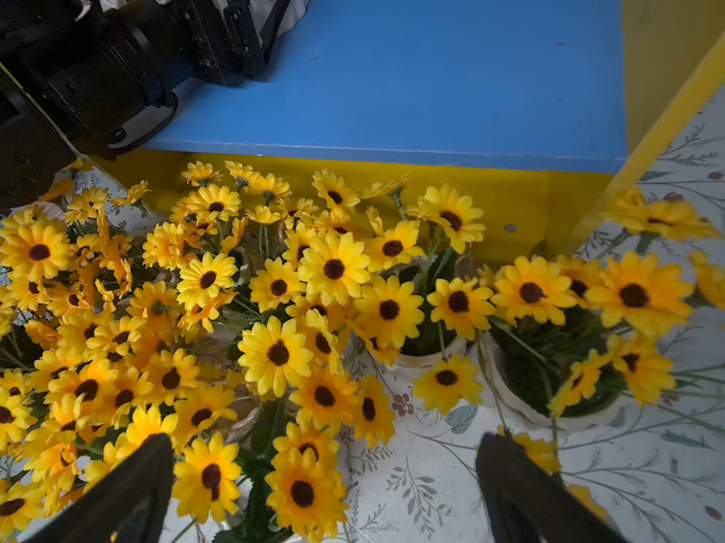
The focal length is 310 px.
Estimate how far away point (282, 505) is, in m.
0.14
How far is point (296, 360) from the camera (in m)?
0.17
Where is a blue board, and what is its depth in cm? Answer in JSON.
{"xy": [425, 82], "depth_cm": 23.4}
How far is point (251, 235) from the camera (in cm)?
28.6
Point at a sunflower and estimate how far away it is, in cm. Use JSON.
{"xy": [643, 292], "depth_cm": 14.3}
